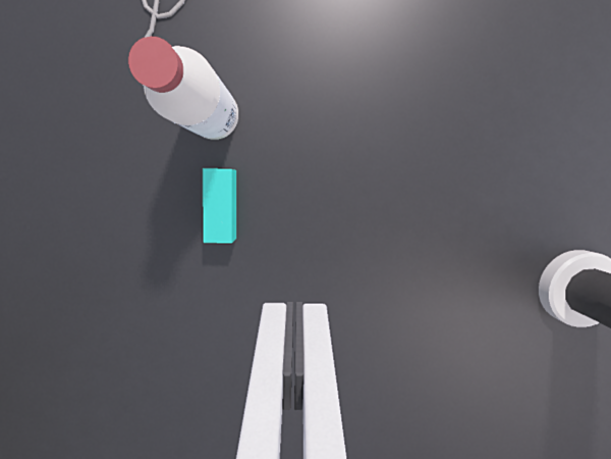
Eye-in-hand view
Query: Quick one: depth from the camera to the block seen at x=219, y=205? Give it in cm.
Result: Approx. 36.3 centimetres.
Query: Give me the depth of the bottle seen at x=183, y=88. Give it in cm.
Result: Approx. 23.8 centimetres.
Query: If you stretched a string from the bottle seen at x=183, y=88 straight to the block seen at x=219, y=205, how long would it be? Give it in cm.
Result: Approx. 14.5 centimetres.
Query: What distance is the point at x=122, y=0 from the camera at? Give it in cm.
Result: Approx. 36.0 centimetres.
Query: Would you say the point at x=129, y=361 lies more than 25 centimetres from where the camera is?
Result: Yes.
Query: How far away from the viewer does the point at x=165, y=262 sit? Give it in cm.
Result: Approx. 40.0 centimetres.
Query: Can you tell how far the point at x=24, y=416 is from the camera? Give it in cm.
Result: Approx. 42.0 centimetres.
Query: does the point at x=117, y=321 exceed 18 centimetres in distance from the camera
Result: Yes.
